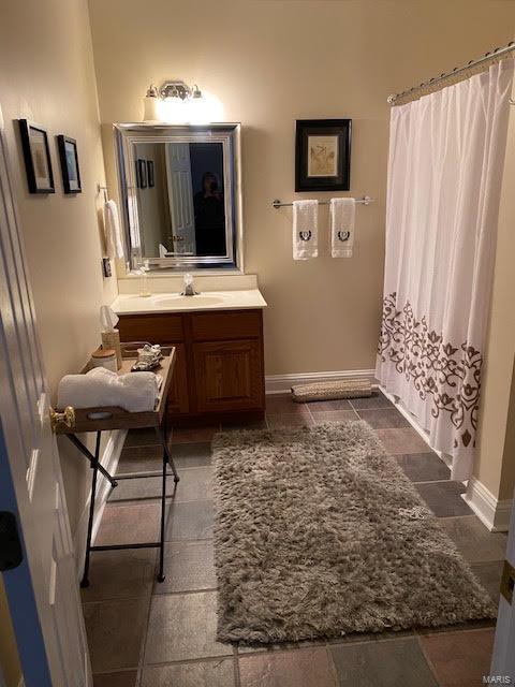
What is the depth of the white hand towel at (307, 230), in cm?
328.7
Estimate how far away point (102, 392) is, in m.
1.810
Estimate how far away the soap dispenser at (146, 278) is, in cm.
336.7
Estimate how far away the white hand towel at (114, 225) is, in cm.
285.5
